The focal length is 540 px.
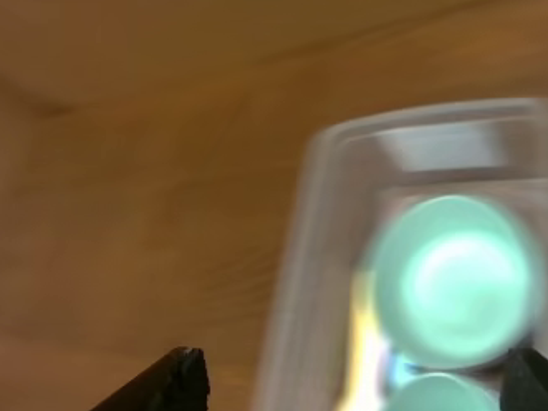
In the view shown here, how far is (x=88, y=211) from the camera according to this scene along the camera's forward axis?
2.593 ft

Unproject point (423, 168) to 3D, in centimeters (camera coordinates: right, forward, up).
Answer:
(12.6, 44.0, 3.1)

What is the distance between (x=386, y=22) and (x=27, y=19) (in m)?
0.464

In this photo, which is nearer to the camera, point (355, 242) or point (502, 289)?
point (502, 289)

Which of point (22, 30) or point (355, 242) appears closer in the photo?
point (355, 242)

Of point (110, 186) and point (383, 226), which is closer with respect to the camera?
point (383, 226)

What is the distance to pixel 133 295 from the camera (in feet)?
2.148

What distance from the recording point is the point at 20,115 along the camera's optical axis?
998mm

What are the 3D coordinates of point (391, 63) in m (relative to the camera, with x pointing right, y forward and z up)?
(0.124, 0.550, 0.149)

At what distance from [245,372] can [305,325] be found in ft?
0.446

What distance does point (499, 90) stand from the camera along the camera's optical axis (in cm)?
45.7

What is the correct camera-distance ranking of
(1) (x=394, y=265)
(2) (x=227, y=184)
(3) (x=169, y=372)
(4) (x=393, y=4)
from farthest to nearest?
(2) (x=227, y=184)
(4) (x=393, y=4)
(1) (x=394, y=265)
(3) (x=169, y=372)

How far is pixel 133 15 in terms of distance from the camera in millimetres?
664

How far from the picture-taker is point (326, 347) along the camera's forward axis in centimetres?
42.8

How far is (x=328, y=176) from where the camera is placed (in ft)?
1.388

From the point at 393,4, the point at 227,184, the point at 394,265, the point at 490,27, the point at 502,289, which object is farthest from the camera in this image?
the point at 227,184

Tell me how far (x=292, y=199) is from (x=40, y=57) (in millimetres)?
474

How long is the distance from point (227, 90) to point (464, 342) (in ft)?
1.513

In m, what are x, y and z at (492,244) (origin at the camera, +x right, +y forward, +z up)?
(0.162, 0.381, -0.029)

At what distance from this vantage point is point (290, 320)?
0.384 m

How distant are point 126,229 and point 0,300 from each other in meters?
0.258

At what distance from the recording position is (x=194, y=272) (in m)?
0.606

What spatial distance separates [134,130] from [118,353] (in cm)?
32.8
